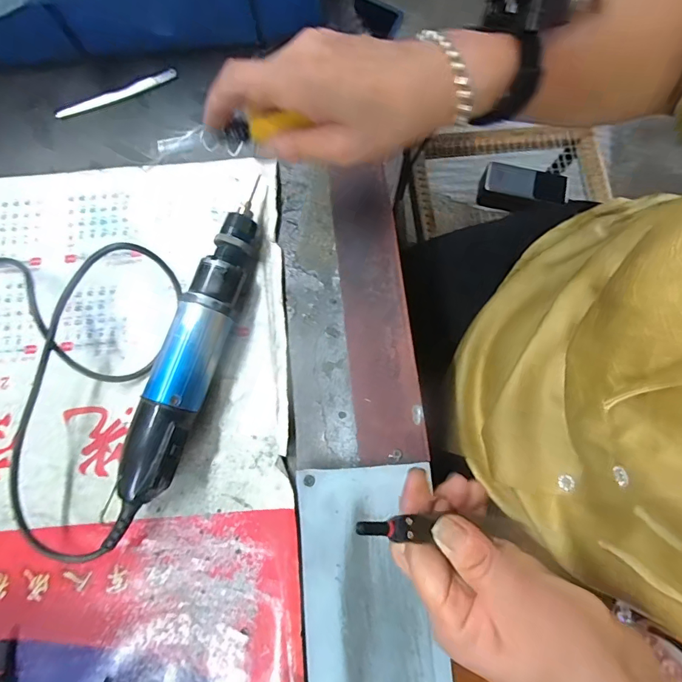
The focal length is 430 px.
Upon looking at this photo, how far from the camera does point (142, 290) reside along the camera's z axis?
0.336 metres

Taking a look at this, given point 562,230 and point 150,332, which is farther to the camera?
point 562,230

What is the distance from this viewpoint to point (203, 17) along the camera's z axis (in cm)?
34.4

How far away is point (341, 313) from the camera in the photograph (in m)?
0.333

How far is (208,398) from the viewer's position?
322 mm

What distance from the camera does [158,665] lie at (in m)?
0.289

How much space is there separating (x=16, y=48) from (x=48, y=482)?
0.350 metres

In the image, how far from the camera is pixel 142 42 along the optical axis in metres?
0.366

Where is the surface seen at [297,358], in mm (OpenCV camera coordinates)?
(-33, 13, 326)

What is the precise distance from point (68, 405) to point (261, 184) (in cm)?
22.4

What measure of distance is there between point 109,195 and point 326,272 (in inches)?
7.48

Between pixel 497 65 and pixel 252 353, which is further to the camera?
pixel 252 353

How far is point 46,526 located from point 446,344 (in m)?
0.385

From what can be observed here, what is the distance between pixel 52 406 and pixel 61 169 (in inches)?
7.85

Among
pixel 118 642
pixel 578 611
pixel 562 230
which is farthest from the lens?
pixel 562 230

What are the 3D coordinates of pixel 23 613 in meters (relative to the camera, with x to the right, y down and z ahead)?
(-0.218, 0.187, 0.295)

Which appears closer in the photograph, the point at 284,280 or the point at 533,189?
the point at 284,280

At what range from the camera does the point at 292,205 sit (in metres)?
0.350

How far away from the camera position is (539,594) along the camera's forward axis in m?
0.209

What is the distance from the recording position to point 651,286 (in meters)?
0.221

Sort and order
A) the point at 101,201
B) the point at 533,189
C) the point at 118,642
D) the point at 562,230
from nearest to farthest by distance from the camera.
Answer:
1. the point at 118,642
2. the point at 101,201
3. the point at 562,230
4. the point at 533,189

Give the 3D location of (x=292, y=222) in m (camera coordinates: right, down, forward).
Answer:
(-0.039, -0.095, 0.347)
